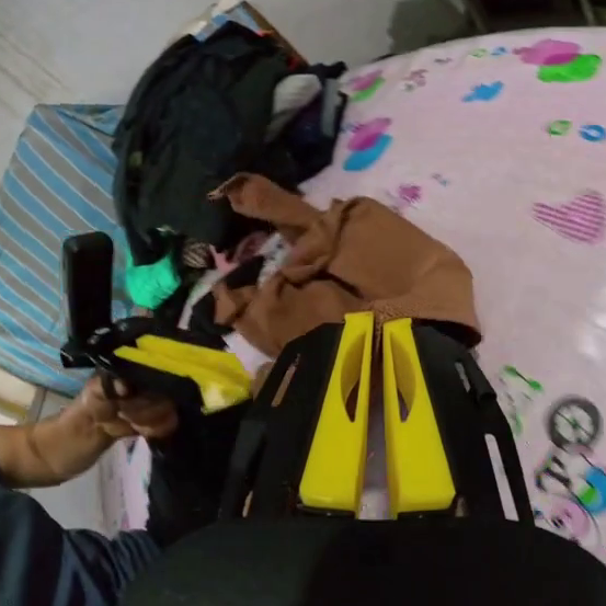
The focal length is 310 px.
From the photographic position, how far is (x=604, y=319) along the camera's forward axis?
0.185 metres

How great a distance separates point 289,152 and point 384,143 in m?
0.235

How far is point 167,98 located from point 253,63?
0.836 feet

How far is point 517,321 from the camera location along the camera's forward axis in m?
0.251

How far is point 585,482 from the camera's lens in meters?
0.148

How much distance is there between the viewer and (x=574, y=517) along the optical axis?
14.2cm

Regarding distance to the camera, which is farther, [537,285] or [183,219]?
[183,219]

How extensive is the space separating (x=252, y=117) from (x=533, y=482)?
77.7 centimetres

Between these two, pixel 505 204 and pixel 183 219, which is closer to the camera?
pixel 505 204

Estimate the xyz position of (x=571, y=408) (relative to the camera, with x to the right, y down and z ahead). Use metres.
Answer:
(0.220, 0.090, 0.182)

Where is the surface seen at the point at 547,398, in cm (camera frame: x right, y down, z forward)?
(20.8, 8.4, 20.2)

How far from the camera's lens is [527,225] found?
27.9cm

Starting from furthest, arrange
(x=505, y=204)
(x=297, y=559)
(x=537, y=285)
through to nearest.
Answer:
(x=505, y=204) > (x=537, y=285) > (x=297, y=559)

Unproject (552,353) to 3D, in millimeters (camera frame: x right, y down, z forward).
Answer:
(221, 45, 213)

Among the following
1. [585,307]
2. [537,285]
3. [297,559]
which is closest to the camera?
[297,559]

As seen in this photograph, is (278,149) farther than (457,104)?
Yes

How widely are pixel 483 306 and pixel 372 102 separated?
713 mm

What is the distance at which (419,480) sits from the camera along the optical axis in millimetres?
57

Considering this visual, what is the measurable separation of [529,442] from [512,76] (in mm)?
615

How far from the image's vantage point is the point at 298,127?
0.696 m

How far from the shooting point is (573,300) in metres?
0.213

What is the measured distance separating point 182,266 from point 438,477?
0.945 meters

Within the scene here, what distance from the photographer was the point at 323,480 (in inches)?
2.41
